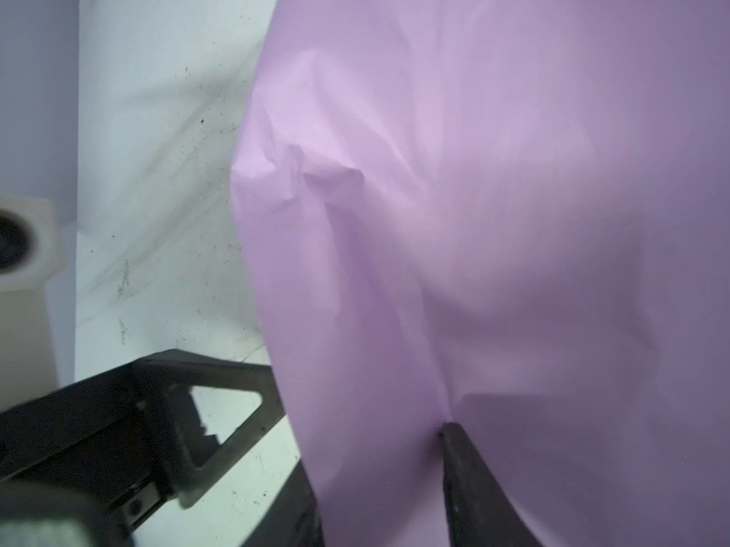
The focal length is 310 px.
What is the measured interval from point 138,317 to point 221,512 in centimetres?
20.1

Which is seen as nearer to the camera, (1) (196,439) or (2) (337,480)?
(2) (337,480)

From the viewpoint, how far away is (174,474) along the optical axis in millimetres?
147

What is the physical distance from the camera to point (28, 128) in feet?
1.416

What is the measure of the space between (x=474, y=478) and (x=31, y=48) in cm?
65.7

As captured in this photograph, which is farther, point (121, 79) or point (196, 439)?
point (121, 79)

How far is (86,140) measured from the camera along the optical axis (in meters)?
0.421

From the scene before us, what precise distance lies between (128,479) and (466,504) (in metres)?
0.146

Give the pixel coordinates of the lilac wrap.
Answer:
[521,237]

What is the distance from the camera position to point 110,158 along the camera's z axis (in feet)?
1.224

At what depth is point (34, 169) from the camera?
44.1cm

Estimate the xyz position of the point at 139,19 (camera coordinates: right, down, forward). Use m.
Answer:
(-0.222, -0.236, 0.314)

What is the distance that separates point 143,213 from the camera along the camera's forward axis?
1.058ft

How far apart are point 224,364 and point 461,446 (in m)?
0.100

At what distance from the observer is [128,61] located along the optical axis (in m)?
0.333

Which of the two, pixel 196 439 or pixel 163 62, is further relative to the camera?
pixel 163 62

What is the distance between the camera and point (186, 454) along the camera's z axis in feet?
0.472

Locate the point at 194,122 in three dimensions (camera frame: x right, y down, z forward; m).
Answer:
(-0.139, -0.117, 0.259)
